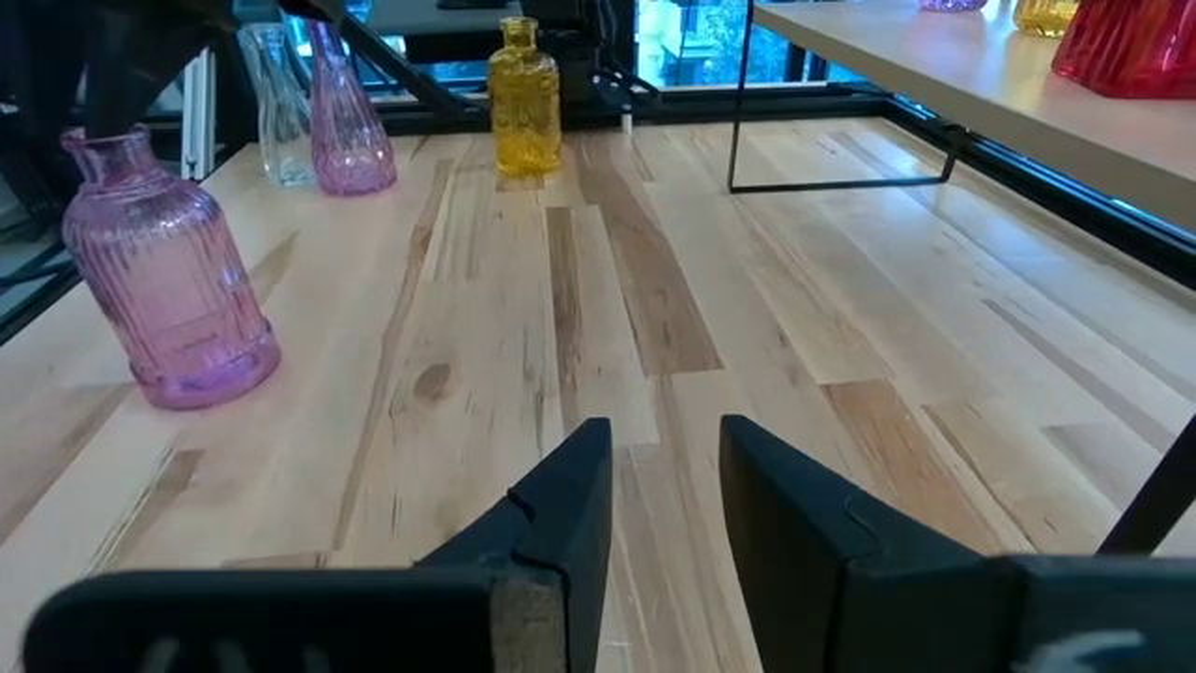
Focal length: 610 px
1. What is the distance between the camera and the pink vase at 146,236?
Roughly 26.2 centimeters from the viewpoint.
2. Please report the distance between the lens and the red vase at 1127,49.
About 21.3 centimeters from the camera.
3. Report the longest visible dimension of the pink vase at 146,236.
12.9 centimeters, roughly.
